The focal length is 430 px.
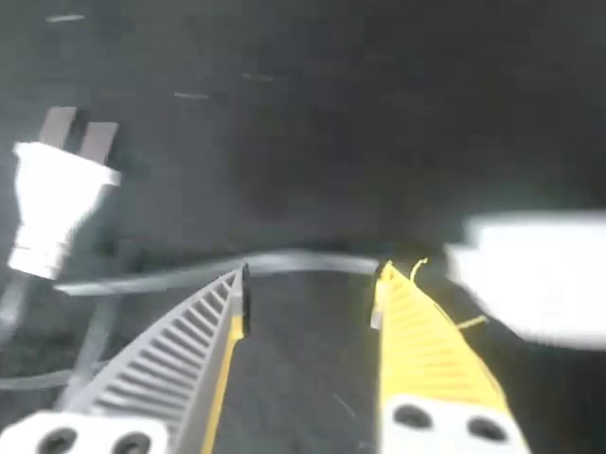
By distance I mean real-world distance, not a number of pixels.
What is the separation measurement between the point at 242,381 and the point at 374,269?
64 mm

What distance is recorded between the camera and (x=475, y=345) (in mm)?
147

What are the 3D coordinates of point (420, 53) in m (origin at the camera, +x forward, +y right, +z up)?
(0.137, 0.041, 0.053)

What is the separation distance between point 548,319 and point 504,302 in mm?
16

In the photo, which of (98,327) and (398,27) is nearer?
(398,27)

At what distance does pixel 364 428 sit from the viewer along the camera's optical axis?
15.6 centimetres

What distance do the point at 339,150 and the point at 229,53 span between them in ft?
0.159

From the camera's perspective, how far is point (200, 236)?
0.152m

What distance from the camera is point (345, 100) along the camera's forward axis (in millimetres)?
141

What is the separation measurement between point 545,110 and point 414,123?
0.040 meters

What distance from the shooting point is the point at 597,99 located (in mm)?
133

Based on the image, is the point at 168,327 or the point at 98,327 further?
the point at 98,327

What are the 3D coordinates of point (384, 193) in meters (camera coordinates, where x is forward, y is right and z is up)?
(0.144, 0.031, 0.009)

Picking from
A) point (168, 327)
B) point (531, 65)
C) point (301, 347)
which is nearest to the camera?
point (168, 327)

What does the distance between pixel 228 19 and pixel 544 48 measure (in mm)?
99

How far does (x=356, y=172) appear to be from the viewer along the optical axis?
144 mm

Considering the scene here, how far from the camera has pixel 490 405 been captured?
7.9cm

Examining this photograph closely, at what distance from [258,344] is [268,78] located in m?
0.093

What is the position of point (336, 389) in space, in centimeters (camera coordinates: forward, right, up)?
(15.5, 1.6, -6.1)

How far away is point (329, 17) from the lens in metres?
0.138

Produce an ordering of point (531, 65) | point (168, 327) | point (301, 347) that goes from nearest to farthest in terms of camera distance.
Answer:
point (168, 327), point (531, 65), point (301, 347)

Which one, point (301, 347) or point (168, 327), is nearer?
point (168, 327)

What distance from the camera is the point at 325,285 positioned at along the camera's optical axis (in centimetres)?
15.0
